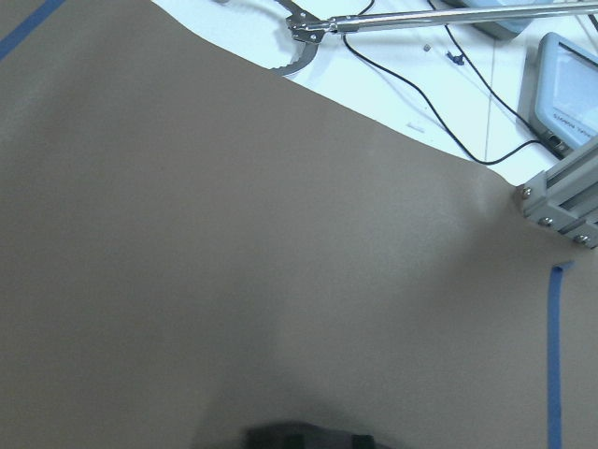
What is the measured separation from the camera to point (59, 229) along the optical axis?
22.7cm

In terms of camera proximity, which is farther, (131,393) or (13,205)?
(13,205)

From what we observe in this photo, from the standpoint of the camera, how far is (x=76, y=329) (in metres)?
0.208

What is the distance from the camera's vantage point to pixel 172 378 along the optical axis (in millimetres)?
211

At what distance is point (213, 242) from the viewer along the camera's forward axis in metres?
0.250

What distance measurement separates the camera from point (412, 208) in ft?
1.009

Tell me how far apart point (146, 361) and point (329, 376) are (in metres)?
0.095

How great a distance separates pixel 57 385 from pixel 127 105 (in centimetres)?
16.8

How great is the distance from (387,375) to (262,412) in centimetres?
7.4

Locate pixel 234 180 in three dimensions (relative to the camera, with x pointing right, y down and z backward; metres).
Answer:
(-0.041, -0.030, -0.273)

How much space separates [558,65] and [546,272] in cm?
44.3

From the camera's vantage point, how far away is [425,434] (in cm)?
23.6

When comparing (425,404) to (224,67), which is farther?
(224,67)

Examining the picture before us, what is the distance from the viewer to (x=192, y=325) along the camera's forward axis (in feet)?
0.739

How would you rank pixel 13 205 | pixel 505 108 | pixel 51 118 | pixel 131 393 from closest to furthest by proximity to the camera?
pixel 131 393
pixel 13 205
pixel 51 118
pixel 505 108

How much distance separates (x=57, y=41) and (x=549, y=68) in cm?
61.2

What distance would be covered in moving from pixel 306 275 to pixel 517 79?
0.528m

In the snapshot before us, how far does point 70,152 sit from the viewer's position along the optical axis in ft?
0.813

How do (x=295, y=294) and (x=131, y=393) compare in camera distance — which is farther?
(x=295, y=294)

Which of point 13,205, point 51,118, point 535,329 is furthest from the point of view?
point 535,329

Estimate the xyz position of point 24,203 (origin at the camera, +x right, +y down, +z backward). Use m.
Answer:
(-0.144, -0.012, -0.227)

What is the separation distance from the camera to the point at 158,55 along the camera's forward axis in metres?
0.300

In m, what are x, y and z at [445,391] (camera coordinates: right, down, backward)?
(0.084, 0.095, -0.252)
